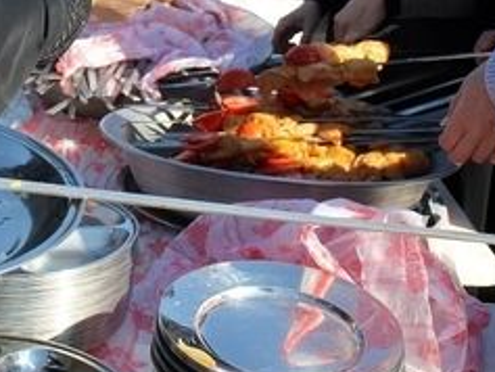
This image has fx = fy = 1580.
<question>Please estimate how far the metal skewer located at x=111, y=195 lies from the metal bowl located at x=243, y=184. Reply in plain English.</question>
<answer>Somewhere around 0.44 m.</answer>
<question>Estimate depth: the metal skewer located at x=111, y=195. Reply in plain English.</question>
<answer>I'd say 1.05 m.</answer>
